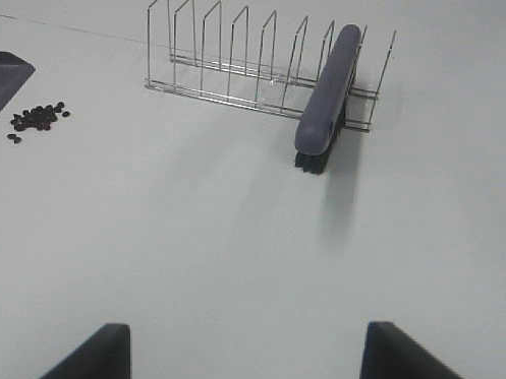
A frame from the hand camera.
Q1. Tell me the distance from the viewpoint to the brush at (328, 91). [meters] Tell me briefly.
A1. About 0.469 m.

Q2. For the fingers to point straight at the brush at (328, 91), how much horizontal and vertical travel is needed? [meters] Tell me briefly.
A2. Roughly 0.083 m right and 0.021 m up.

